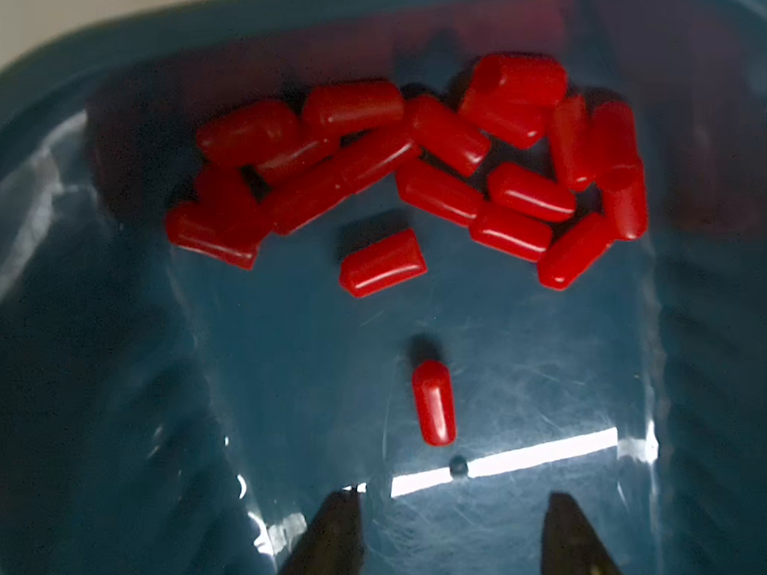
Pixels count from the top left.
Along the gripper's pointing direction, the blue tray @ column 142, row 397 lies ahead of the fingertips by 3.2 centimetres.
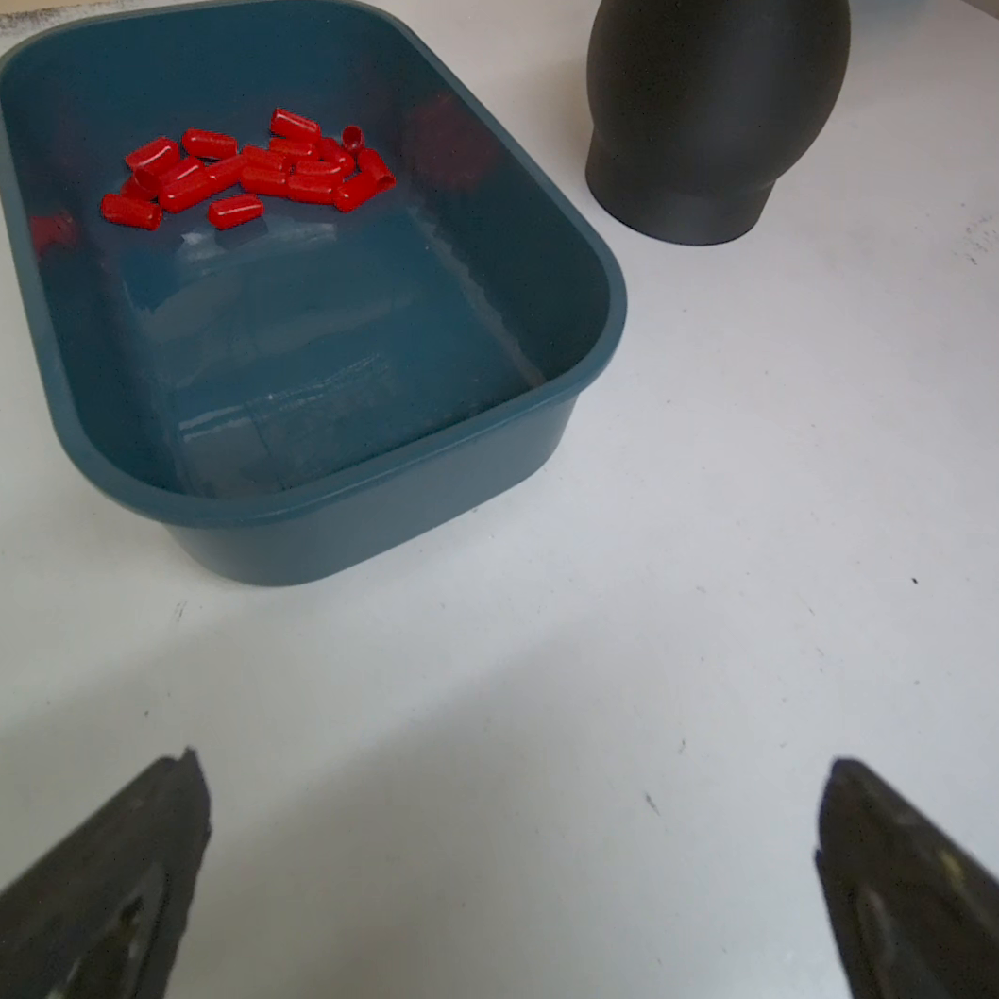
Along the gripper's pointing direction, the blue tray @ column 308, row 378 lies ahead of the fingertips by 16.9 centimetres.
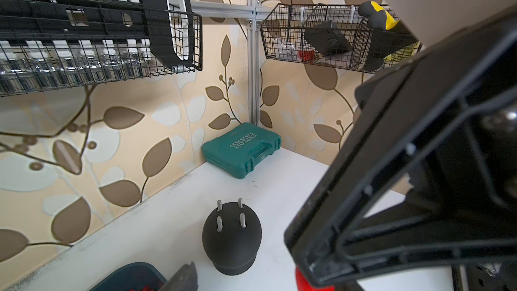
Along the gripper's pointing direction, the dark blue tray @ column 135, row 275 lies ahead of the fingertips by 15.9 centimetres.
